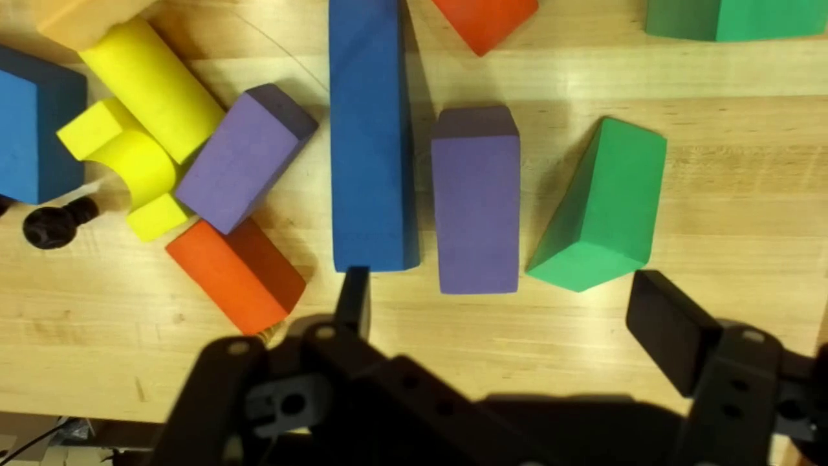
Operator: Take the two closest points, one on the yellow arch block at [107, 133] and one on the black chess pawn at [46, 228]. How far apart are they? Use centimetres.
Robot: Approx. 4.6 cm
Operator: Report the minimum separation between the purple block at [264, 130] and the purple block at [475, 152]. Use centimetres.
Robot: Approx. 7.1 cm
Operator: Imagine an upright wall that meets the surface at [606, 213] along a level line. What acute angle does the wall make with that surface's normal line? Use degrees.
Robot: Approx. 41°
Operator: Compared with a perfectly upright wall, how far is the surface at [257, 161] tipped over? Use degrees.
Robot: Approx. 88°
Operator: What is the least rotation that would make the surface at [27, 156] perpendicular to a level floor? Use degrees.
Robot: Approx. 89°
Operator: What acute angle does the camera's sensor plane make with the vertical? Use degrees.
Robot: Approx. 65°
